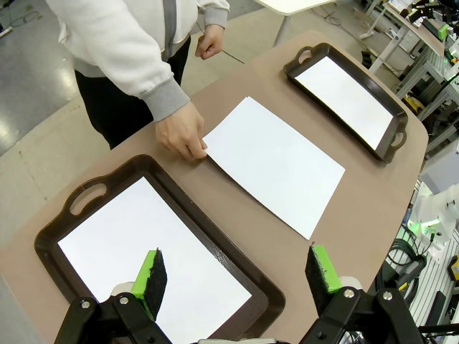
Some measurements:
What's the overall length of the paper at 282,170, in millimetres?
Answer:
about 297 millimetres
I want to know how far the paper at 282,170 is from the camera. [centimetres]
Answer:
about 55.1 centimetres
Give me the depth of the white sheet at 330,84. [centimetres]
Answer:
about 70.2 centimetres
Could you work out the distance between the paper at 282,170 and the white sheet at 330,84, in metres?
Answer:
about 0.356 metres
